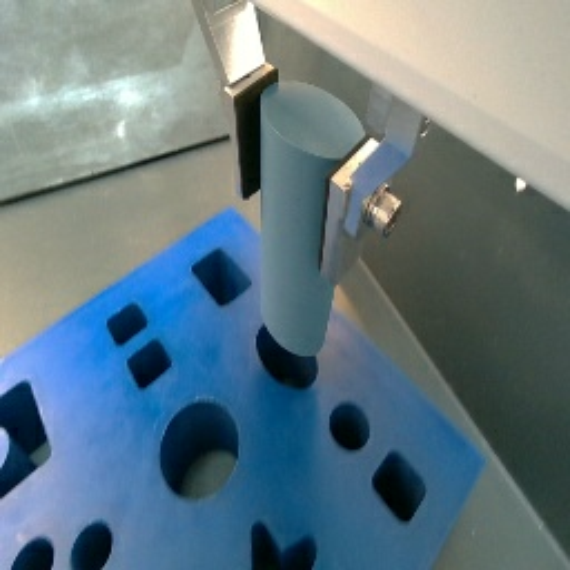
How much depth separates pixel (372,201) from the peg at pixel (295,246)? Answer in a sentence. Behind pixel (372,201), at a greater camera distance, sits the peg at pixel (295,246), by 3.6 centimetres.
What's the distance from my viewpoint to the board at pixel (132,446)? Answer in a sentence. The estimated depth of the board at pixel (132,446) from the camera is 18.8 centimetres.
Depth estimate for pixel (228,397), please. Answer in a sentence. Pixel (228,397) is at a depth of 20.4 centimetres.
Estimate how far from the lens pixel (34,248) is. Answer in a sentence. The z-distance from the camera to pixel (34,248) is 35.1 centimetres.
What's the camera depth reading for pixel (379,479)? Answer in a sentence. In camera coordinates, pixel (379,479) has a depth of 19.3 centimetres.
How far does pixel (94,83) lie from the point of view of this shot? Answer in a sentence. The distance between the camera and pixel (94,83) comes out to 41.5 centimetres.
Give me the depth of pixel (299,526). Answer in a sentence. The camera is separated from pixel (299,526) by 16.6 centimetres.
